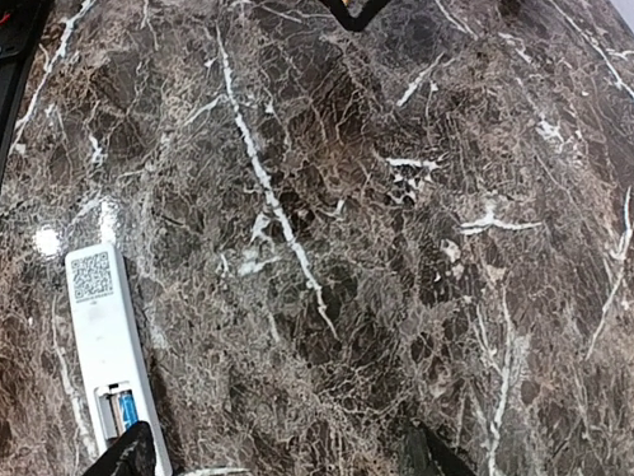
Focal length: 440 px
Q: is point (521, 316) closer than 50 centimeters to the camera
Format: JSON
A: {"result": true}
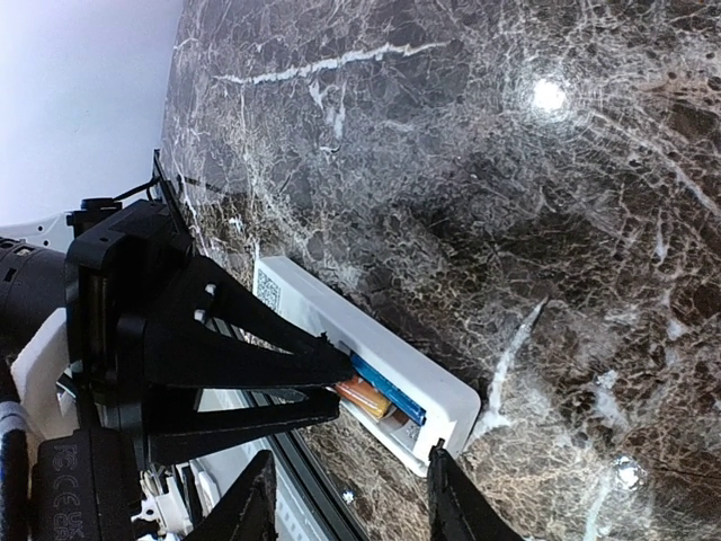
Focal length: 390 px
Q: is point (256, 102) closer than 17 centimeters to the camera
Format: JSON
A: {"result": false}
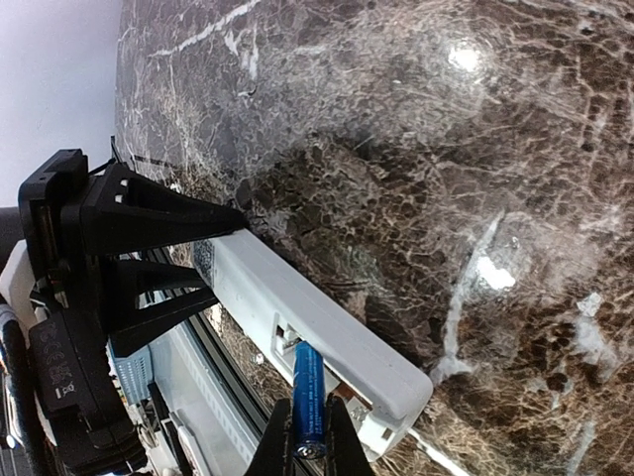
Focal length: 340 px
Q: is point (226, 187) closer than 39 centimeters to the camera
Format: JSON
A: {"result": true}
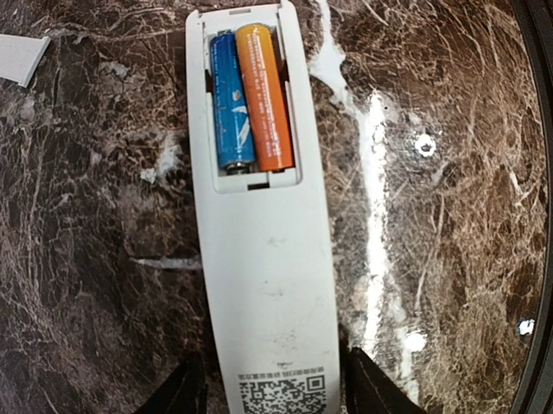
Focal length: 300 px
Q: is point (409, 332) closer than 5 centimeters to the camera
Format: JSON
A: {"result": false}
